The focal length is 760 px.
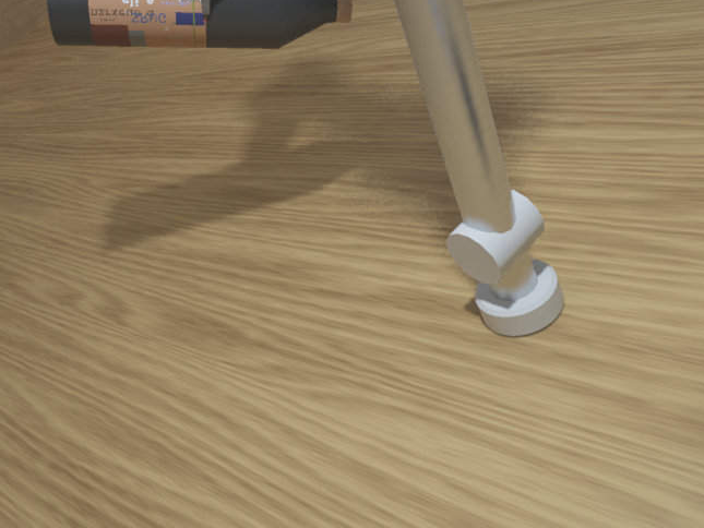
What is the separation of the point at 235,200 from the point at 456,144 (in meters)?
0.65

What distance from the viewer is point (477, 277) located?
0.73 meters

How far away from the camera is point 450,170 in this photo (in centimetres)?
66.0

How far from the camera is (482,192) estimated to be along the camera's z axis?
0.66m

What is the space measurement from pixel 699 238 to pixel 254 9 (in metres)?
0.50

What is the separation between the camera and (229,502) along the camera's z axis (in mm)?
747

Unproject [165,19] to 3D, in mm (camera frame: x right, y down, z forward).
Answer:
(-189, -249, 766)

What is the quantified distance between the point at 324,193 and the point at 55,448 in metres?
0.50

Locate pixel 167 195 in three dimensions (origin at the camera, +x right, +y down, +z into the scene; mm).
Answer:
(-326, -121, 1335)

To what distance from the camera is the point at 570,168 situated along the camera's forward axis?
0.92 meters

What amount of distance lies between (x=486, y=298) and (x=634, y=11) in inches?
24.44

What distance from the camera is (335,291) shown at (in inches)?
36.64

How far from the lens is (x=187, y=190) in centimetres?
131.8

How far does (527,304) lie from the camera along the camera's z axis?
2.412 ft

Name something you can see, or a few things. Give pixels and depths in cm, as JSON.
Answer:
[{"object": "bottle", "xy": [186, 19], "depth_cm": 77.0}]
